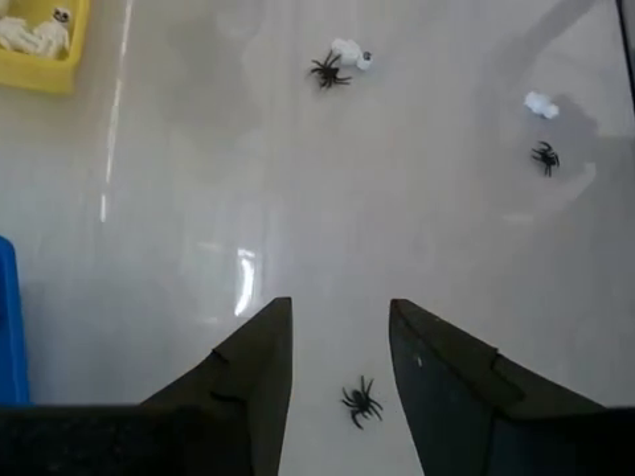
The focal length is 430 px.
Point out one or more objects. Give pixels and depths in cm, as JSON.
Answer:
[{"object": "spider", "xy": [363, 399], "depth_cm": 29.7}]

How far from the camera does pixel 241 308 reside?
278 millimetres

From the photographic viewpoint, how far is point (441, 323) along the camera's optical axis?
0.294 feet

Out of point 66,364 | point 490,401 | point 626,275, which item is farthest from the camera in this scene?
point 626,275

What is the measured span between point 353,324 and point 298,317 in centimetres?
4.2

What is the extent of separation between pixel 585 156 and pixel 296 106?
30.5cm

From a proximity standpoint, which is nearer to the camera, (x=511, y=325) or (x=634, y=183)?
(x=511, y=325)

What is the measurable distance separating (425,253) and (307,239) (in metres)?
0.099

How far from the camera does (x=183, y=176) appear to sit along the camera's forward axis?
28.0 cm

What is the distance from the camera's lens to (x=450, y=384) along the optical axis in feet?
0.237

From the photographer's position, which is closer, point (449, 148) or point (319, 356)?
point (319, 356)

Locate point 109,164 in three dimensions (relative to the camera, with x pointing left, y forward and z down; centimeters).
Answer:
(13.1, 26.4, -4.6)

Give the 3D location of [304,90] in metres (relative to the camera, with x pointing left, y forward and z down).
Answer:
(0.010, 0.326, -0.112)

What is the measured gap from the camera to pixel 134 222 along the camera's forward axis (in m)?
0.263

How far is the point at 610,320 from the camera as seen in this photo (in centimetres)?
40.4

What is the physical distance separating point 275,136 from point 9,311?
0.196 m

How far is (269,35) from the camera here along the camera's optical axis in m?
0.324

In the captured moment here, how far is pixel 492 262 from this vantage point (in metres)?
0.364
